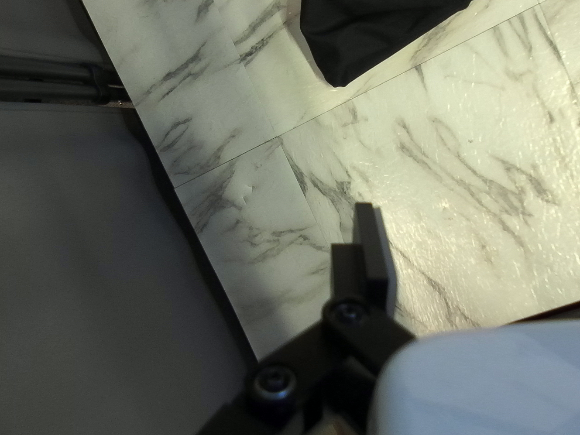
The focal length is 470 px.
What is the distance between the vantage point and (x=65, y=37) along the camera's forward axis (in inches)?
23.23

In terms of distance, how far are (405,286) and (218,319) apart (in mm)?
244

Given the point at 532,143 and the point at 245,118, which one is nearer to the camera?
the point at 532,143

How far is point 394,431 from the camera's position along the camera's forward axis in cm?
6.8

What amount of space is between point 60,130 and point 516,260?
517mm

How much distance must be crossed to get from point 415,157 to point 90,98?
39.2 centimetres

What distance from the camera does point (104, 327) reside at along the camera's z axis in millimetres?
464

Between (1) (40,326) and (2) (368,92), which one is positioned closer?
(1) (40,326)

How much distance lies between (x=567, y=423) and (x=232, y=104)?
551 mm

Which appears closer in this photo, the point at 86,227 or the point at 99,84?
the point at 86,227

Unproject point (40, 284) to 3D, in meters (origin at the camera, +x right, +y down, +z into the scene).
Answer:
(-0.217, 0.058, 0.428)

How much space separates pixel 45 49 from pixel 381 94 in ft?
1.235

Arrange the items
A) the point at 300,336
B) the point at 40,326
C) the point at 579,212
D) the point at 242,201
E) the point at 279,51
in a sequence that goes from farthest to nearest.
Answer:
the point at 242,201
the point at 279,51
the point at 579,212
the point at 40,326
the point at 300,336

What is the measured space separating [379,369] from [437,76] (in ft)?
1.556

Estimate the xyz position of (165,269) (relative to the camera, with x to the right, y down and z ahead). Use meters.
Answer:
(-0.148, 0.063, 0.578)

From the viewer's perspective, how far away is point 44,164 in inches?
19.38

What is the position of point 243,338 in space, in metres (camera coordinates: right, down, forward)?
(-0.061, 0.161, 0.637)

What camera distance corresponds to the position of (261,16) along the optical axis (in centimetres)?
55.1

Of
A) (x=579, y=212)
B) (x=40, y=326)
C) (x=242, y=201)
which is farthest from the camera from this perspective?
(x=242, y=201)

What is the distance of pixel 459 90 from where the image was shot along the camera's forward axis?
503 millimetres

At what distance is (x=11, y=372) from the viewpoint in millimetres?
372

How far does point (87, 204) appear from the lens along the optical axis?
1.698 feet

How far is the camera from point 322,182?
1.853 feet
